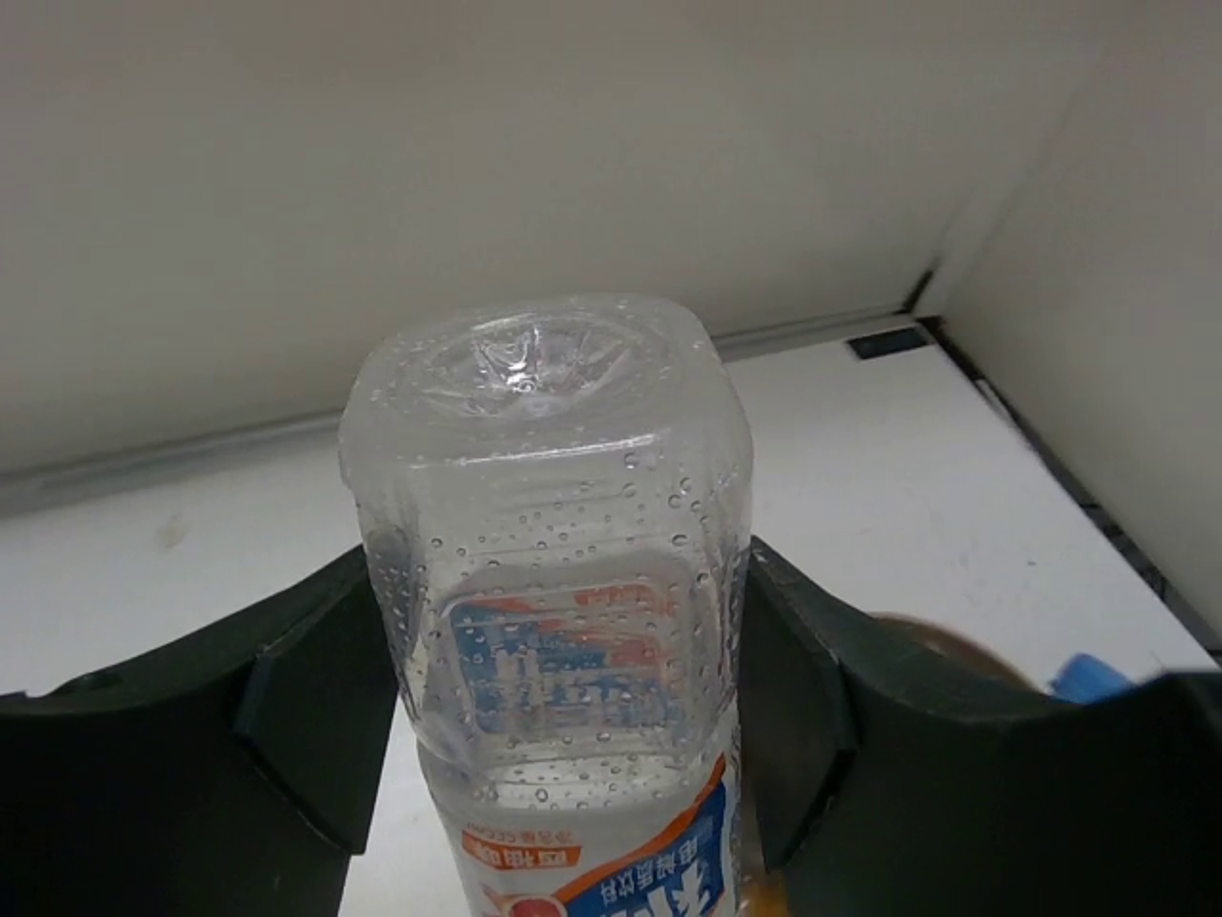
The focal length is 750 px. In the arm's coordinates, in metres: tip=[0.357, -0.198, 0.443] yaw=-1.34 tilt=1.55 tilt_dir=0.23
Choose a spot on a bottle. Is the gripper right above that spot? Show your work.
Bottle: at (545, 457)
Going straight down, the gripper lands at: (569, 550)
Gap right in the picture ~ -0.009 m
Gap up in the picture ~ -0.006 m (measured in the arm's xy plane; from this camera angle, the point appears above the landing spot)
Picture right, in the arm's axes = (cos(yaw), sin(yaw)) = (cos(-1.34), sin(-1.34)) = (0.229, -0.973)
Picture up, in the arm's axes = (-sin(yaw), cos(yaw)) = (0.973, 0.229)
Move = gap right * picture right + gap up * picture up = -0.009 * (0.229, -0.973) + (-0.006) * (0.973, 0.229) = (-0.008, 0.007) m
New position = tip + move = (0.357, -0.198) + (-0.008, 0.007) = (0.349, -0.191) m
Distance to move = sqrt((-0.008)**2 + 0.007**2) = 0.011 m
Lined up (within 0.02 m)? 0.011 < 0.02, so yes
